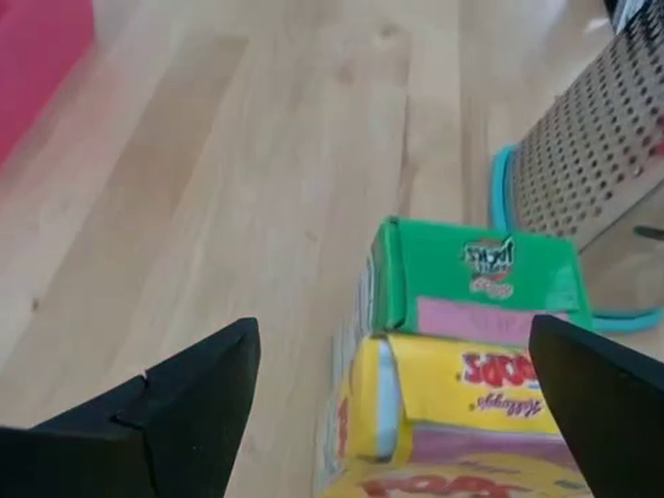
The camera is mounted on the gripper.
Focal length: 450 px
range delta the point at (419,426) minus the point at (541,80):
-31.3 centimeters
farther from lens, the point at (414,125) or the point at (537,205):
the point at (414,125)
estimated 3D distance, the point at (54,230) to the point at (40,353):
7.4 centimeters
